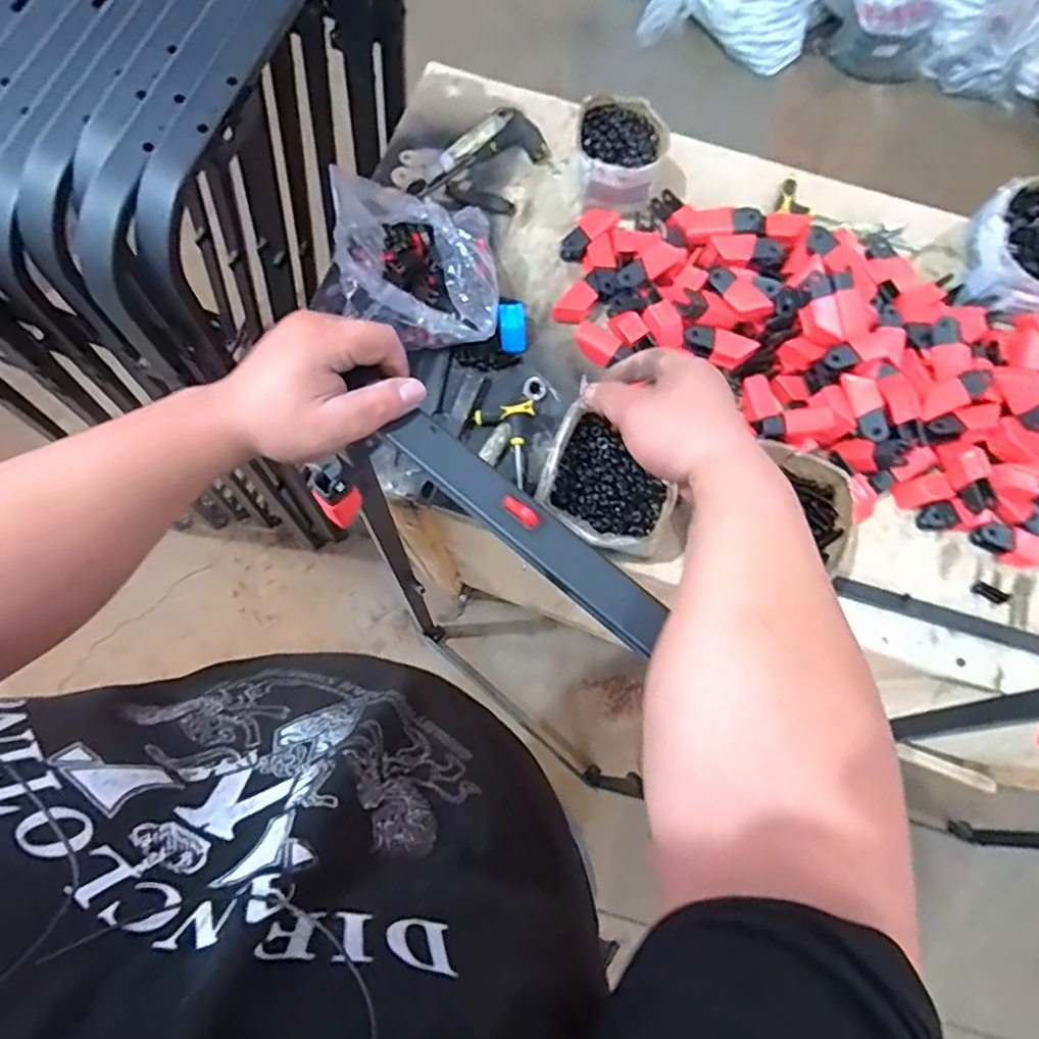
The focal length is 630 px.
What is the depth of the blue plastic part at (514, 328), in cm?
77.8
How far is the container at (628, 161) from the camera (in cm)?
80.8
